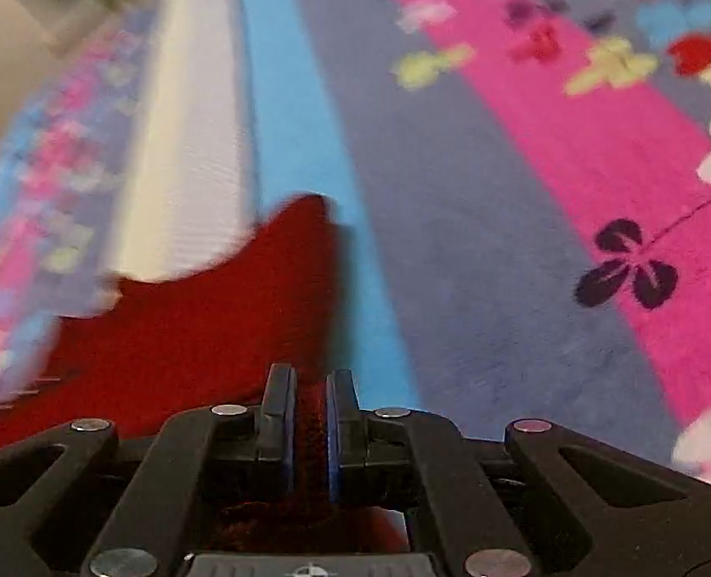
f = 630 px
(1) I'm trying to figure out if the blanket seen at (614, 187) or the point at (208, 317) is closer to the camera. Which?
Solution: The blanket seen at (614, 187)
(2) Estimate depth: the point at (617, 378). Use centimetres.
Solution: Roughly 29.6 centimetres
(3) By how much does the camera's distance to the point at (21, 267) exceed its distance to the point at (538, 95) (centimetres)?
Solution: Roughly 38.5 centimetres
